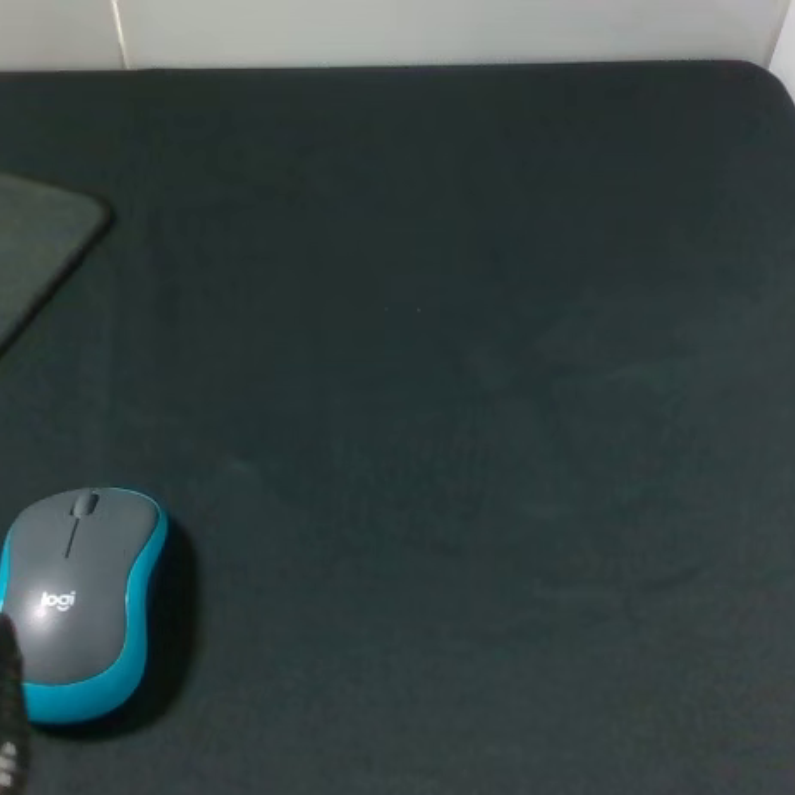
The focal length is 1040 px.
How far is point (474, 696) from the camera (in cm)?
38.1
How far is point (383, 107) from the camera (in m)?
0.618
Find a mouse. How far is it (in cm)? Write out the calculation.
Location: (81, 548)
Edge pixels: (54, 723), (92, 489)
Apparent span = √((92 - 54)² + (723 - 489)²) = 237 px
True span ≈ 8.7 cm
Depth = focal length × true span / apparent span = 1040 × 8.7 / 237 = 38.2 cm
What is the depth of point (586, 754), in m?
0.369
